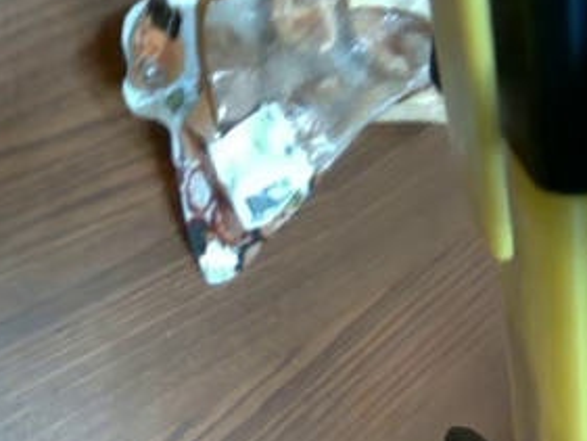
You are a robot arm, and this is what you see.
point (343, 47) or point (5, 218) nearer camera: point (5, 218)
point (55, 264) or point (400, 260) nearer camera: point (55, 264)
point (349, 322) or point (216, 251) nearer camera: point (216, 251)
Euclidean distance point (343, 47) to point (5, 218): 6.9 inches
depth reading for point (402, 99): 14.1 inches
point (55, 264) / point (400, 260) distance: 8.6 inches
